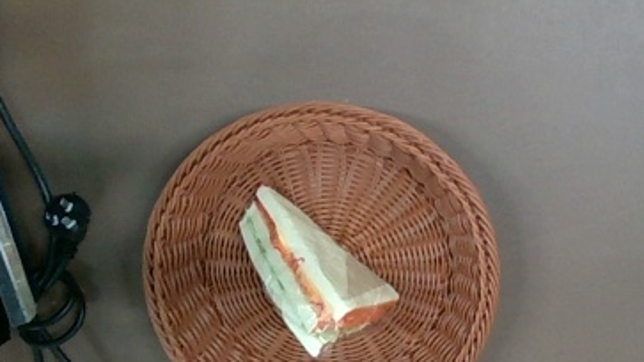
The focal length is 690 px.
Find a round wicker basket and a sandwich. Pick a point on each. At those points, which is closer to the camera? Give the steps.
Round wicker basket: pixel (435, 185), depth: about 57.5 cm
Sandwich: pixel (313, 270), depth: about 51.7 cm
Comparison: 51.7 < 57.5
Closer: sandwich
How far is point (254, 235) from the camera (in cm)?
56.6
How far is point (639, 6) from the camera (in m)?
0.583
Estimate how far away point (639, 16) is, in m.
0.585
